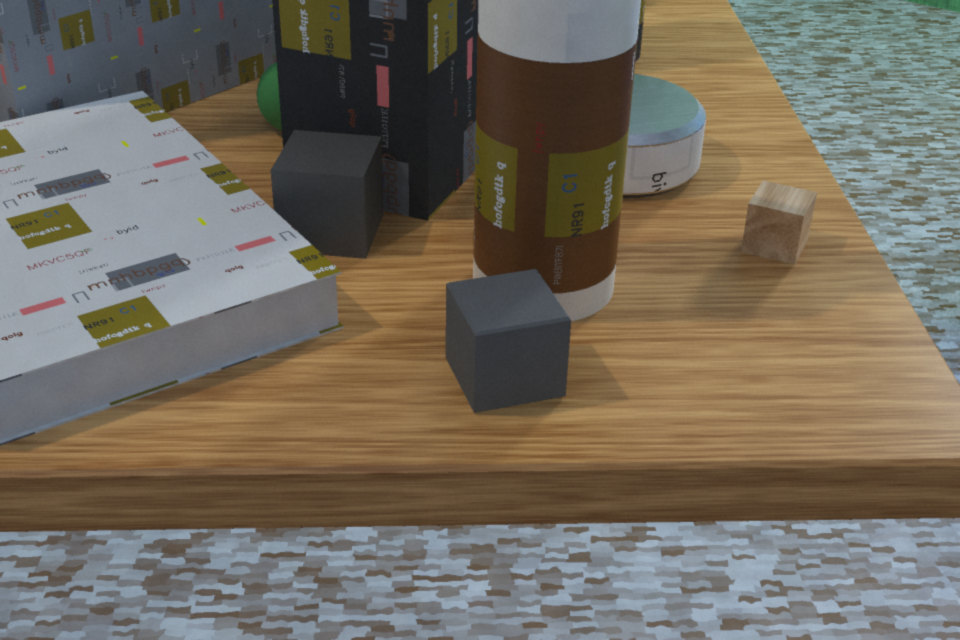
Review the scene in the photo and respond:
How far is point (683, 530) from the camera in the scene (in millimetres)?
1759

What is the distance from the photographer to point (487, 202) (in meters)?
0.513

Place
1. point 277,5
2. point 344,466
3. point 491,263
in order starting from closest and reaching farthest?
point 344,466
point 491,263
point 277,5

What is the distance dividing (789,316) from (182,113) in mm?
358

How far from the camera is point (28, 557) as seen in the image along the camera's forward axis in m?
1.689

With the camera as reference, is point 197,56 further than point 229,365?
Yes

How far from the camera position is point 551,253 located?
1.675ft

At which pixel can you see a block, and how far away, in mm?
(778, 222), 567 mm

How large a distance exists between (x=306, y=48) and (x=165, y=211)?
10.1 cm

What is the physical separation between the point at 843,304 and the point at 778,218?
50 mm

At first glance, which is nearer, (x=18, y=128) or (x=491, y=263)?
(x=491, y=263)

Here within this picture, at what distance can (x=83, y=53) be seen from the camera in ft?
2.104

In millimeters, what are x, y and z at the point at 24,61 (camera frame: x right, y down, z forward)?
(-225, -128, 617)

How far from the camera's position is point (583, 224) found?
1.660ft

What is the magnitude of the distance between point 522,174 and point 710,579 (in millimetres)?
1290

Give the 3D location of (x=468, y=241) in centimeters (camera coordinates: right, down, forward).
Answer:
(-0.5, -3.7, 58.6)

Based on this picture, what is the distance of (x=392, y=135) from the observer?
22.95 inches

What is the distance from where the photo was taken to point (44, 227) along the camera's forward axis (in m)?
0.533
